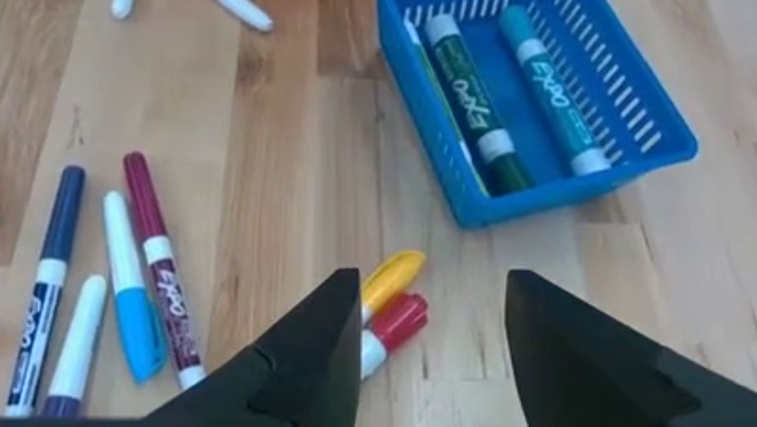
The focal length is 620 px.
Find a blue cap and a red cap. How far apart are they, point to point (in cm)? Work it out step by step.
Blue cap: pixel (65, 212), depth: about 27.0 cm
Red cap: pixel (401, 320), depth: about 26.3 cm
Difference in the image plane: about 15.5 cm
Depth difference = 27.0 - 26.3 = 0.7 cm
Distance = sqrt(difference in the image plane^2 + depth difference^2) = sqrt(15.5^2 + 0.7^2) = 15.5 cm
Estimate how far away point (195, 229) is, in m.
0.284
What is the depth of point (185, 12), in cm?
34.6
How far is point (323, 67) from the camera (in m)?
0.341
